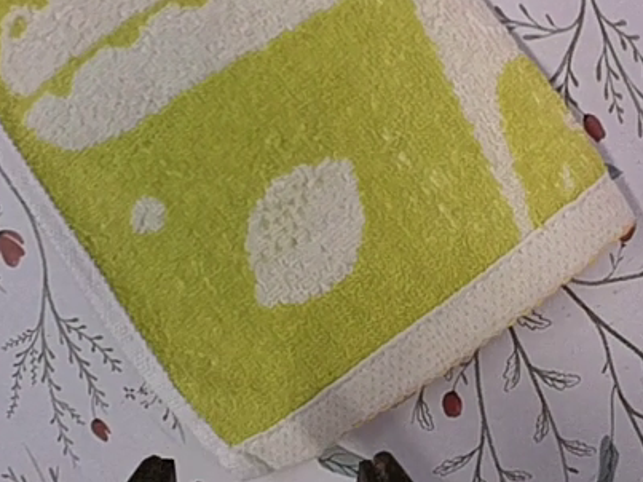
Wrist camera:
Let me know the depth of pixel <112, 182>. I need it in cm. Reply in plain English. I'd estimate 13.9 centimetres.
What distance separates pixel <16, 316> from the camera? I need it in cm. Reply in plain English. Depth: 14.5 centimetres.
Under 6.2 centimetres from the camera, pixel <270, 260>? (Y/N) N
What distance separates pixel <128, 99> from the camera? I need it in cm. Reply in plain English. Roughly 13.5 centimetres from the viewpoint.
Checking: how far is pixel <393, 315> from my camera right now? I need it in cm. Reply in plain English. About 13.6 centimetres.
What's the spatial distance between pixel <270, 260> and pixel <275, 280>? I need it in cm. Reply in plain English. Straight line: 0.5 centimetres.
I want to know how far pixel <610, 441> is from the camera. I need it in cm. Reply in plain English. The depth is 14.9 centimetres.
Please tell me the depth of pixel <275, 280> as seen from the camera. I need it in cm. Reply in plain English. Its depth is about 13.8 centimetres.
